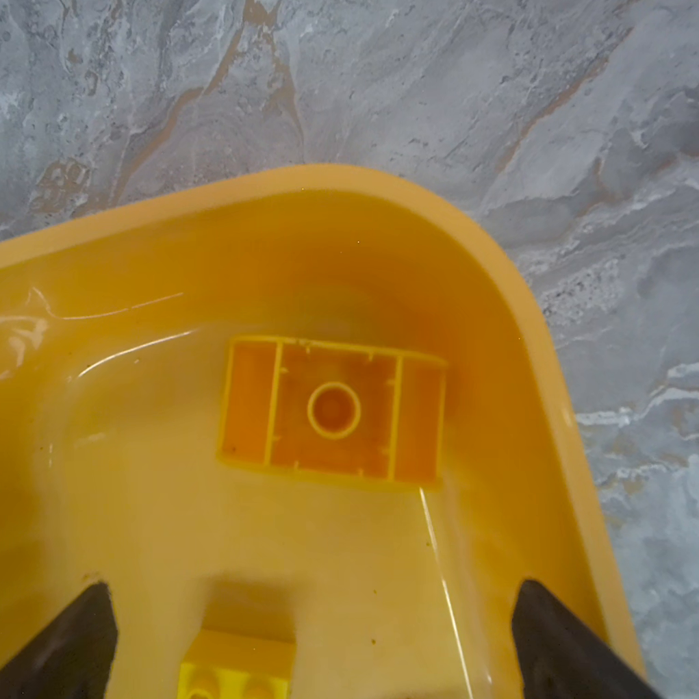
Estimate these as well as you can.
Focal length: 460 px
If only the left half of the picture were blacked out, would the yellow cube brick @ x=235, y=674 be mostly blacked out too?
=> yes
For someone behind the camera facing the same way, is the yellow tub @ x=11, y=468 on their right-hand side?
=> no
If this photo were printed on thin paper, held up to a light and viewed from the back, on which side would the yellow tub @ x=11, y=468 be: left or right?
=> right
